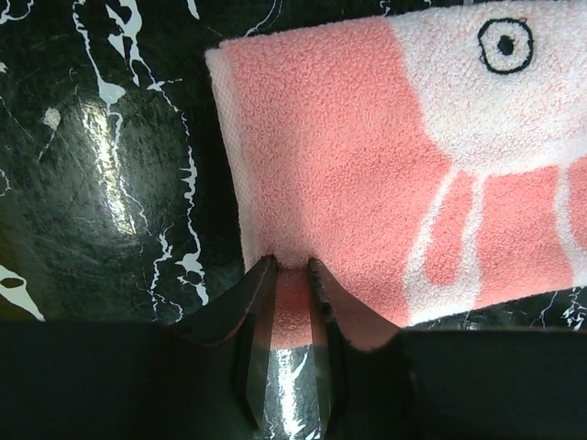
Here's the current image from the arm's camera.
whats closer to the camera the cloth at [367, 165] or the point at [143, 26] point at [143, 26]
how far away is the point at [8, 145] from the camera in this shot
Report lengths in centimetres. 11.7
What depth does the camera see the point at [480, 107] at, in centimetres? 13.4
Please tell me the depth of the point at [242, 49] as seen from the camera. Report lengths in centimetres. 11.7
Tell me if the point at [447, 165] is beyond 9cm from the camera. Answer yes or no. yes
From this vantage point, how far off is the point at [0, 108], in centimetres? 11.3
